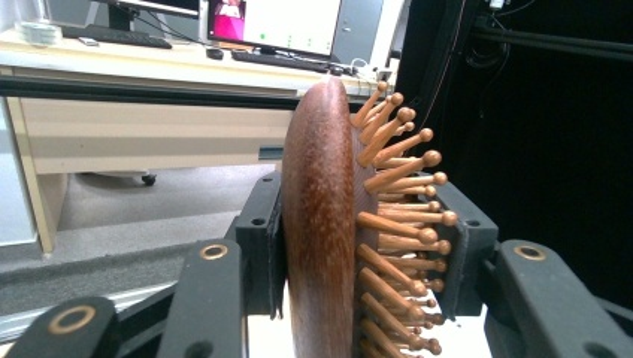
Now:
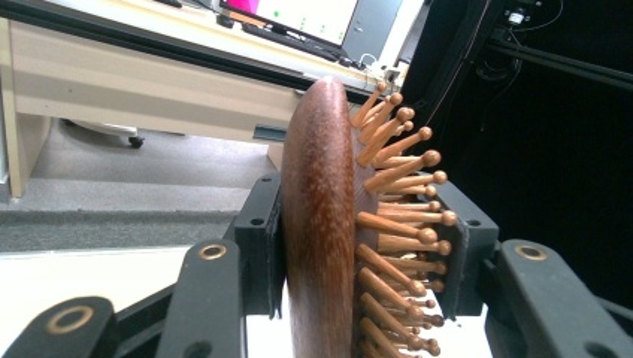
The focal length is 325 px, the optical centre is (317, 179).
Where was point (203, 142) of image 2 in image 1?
[212, 169]
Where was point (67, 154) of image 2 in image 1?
[88, 202]
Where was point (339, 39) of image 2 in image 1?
[327, 49]
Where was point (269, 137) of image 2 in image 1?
[274, 157]
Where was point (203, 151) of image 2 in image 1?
[214, 177]
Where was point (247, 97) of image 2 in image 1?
[246, 122]
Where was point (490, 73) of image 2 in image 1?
[480, 61]
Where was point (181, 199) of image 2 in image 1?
[199, 228]
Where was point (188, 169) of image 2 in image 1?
[202, 198]
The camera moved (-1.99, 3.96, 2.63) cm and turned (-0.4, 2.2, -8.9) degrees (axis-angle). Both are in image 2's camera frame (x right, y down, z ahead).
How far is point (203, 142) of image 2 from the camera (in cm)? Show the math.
In image 1: (212, 169)
Lens distortion: small
Corrected for the turn = (212, 169) rotated by (0.4, -2.2, 8.9) degrees = (201, 149)
Parallax in y = 149 − 142 = 7 px, too small to triangulate
Depth by eye ≈ 195.3 cm
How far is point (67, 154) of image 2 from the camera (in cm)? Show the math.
In image 1: (88, 202)
Lens distortion: small
Corrected for the turn = (88, 202) rotated by (0.4, -2.2, 8.9) degrees = (68, 163)
Parallax in y = 163 − 154 = 9 px, too small to triangulate
Depth by eye ≈ 142.2 cm
